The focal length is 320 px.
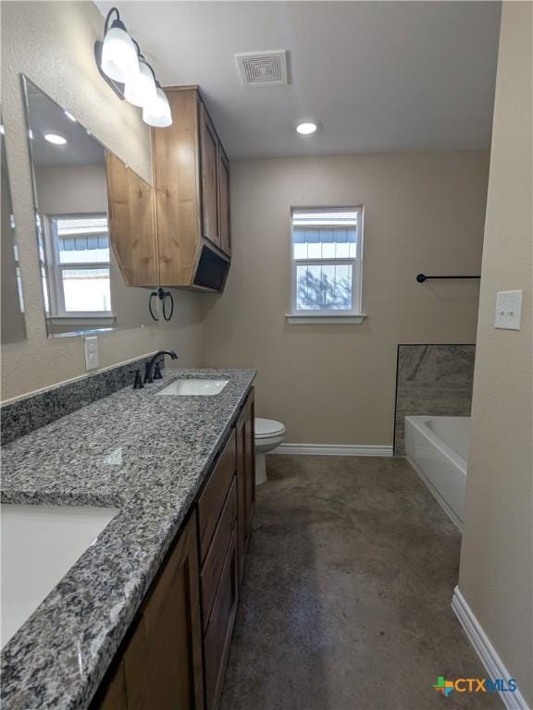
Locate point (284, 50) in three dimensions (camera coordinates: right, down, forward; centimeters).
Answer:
(8, -141, 149)

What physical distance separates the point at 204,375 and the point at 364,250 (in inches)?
66.1

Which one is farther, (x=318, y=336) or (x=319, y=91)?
(x=318, y=336)

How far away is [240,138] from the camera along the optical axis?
7.36 ft

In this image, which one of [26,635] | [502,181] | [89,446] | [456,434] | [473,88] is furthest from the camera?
[456,434]

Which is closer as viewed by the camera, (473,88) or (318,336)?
(473,88)

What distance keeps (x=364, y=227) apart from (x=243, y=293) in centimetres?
110

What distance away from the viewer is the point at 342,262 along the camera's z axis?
106 inches

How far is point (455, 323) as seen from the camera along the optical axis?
2.62 meters

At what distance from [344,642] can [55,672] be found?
1.31 meters

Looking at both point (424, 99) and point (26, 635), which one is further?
point (424, 99)

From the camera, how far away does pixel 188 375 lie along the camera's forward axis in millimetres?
1806

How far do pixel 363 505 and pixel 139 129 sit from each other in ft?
8.40

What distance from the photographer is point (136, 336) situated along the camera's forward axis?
5.49 ft

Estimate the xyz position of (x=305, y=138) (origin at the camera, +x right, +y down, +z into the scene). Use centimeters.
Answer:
(28, -152, 224)

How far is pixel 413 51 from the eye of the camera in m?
1.51

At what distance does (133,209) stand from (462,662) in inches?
93.3

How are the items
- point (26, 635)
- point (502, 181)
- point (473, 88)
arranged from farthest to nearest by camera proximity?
point (473, 88) → point (502, 181) → point (26, 635)

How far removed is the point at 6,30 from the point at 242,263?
1856 mm

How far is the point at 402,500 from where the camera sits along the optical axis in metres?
2.15

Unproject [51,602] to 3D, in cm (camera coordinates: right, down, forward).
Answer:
(-27, 32, 41)

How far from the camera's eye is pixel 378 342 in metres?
2.68

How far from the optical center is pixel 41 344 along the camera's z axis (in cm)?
103
